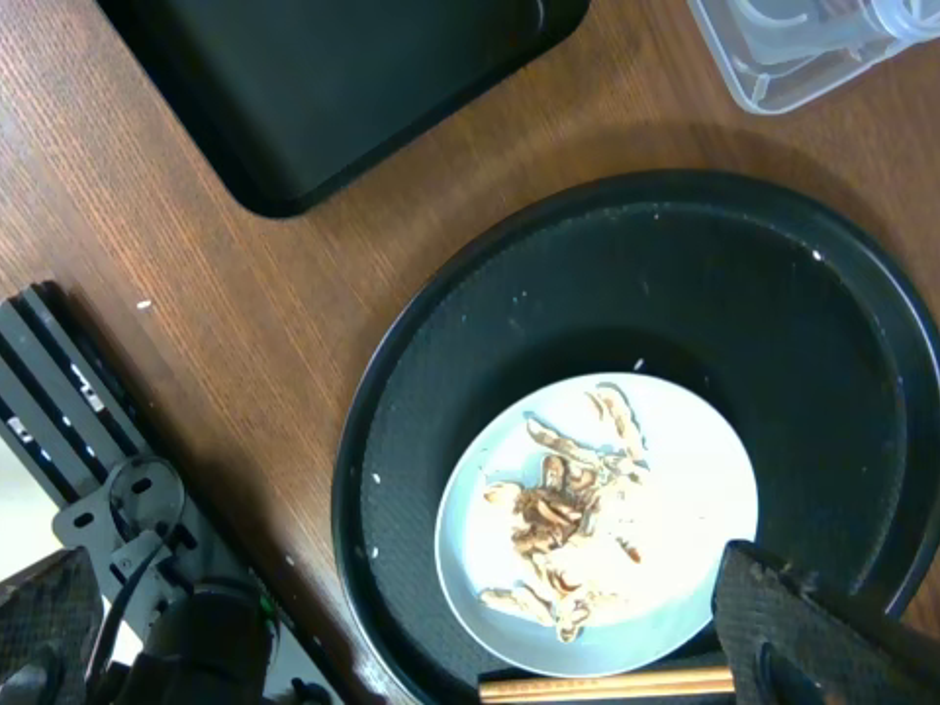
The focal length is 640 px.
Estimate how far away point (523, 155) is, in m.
0.332
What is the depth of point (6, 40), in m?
0.298
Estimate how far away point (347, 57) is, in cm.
31.3
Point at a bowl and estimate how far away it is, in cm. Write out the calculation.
Pixel: (700, 476)
Endpoints: (517, 667), (666, 382)
Apparent span = √((666 - 517)² + (667 - 382)²) = 322 px
Real span ≈ 18.8 cm
Depth = focal length · real span / apparent span = 640 · 18.8 / 322 = 37.4 cm
